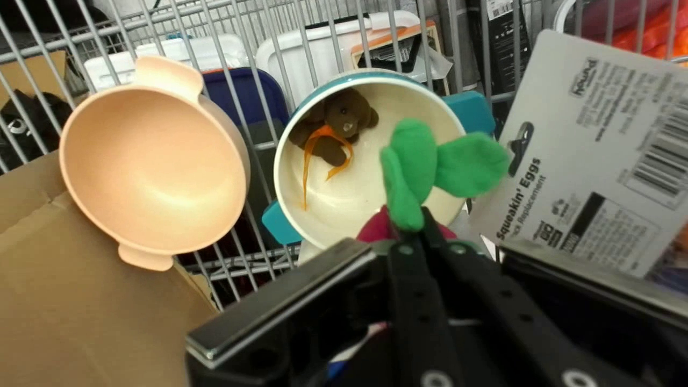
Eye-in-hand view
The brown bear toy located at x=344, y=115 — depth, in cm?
26.0 cm
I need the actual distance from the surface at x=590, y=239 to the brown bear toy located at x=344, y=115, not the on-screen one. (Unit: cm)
15.7 cm
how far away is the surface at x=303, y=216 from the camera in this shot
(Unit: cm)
27.9 cm
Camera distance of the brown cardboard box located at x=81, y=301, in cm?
25.9 cm
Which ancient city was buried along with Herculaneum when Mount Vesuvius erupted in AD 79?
Pompeii was buried along with Herculaneum when Mount Vesuvius erupted in AD 79.
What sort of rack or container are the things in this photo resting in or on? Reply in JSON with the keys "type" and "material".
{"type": "wire basket or rack", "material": "metal"}
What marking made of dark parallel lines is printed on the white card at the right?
A barcode is printed on the card.
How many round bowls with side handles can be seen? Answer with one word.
Two
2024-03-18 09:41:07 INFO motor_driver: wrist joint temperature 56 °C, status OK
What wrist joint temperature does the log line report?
The log line reports a wrist joint temperature of 56 °C.
